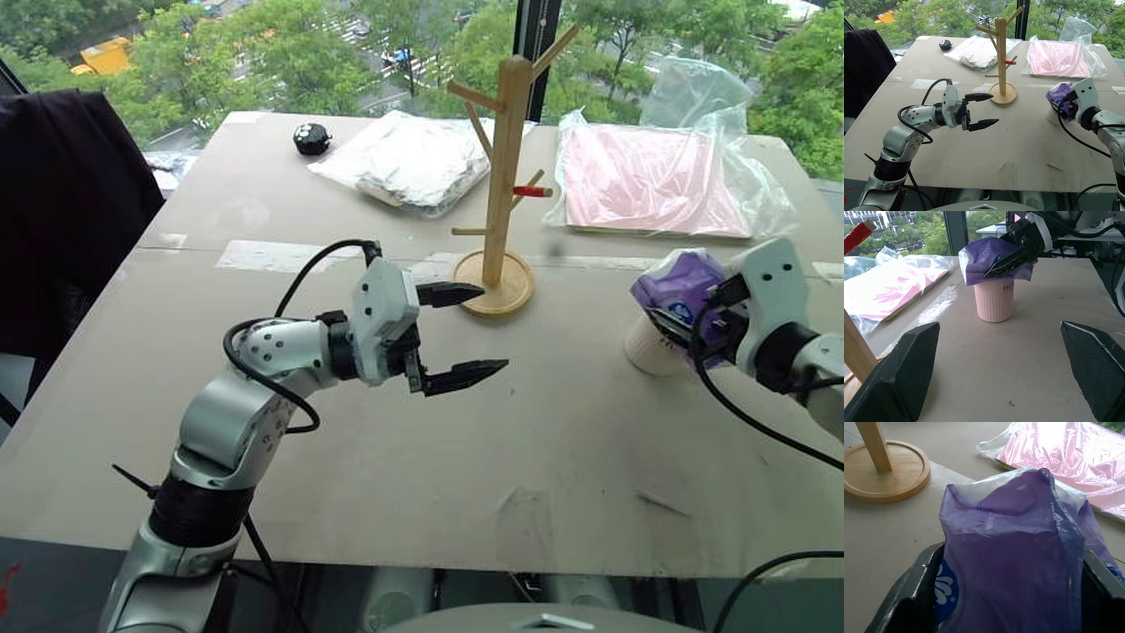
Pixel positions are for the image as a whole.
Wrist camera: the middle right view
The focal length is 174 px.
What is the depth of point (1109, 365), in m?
0.064
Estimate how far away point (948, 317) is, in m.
0.377
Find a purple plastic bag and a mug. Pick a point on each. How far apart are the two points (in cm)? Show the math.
Purple plastic bag: pixel (994, 259), depth ≈ 26.1 cm
Mug: pixel (994, 301), depth ≈ 31.6 cm
Difference across the image ≈ 5.8 cm
Depth difference = 31.6 − 26.1 = 5.5 cm
Total distance = √(difference across the image² + depth difference²) = √(5.8² + 5.5²) = 8.0 cm
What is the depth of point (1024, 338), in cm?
30.7
